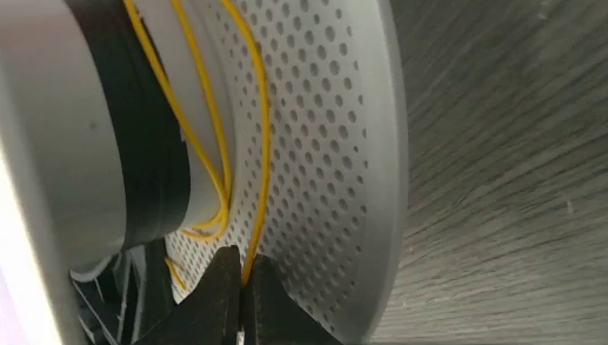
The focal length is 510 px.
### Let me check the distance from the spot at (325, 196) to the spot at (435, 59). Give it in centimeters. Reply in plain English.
About 7.3 centimeters, straight-line.

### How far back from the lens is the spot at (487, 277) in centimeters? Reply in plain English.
Somewhere near 17.1 centimeters.

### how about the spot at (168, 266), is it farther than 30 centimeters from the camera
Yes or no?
no

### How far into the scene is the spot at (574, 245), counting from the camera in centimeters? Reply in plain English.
The camera is 13.6 centimeters from the spot at (574, 245).

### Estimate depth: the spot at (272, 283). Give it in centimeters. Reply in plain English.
About 11.4 centimeters.

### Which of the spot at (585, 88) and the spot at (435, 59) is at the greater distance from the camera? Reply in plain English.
It's the spot at (435, 59).

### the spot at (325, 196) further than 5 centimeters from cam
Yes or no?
yes

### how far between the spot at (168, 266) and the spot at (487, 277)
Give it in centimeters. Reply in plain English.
12.8 centimeters or so.

